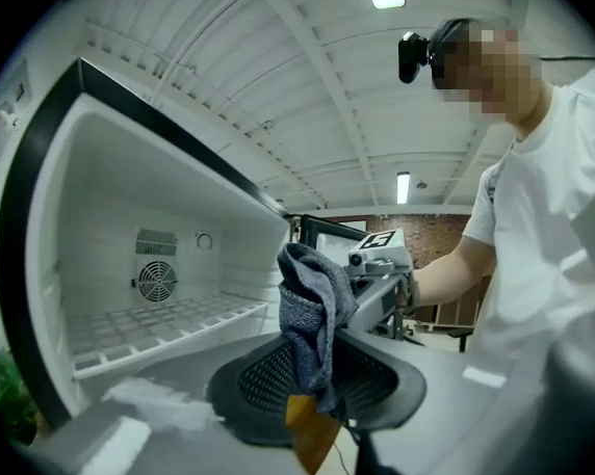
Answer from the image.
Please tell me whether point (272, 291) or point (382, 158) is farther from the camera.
Point (382, 158).
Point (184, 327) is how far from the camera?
18cm.
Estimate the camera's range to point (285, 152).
257cm.
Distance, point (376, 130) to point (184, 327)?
257cm.
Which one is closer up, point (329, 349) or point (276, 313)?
Point (329, 349).
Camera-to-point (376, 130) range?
178cm.
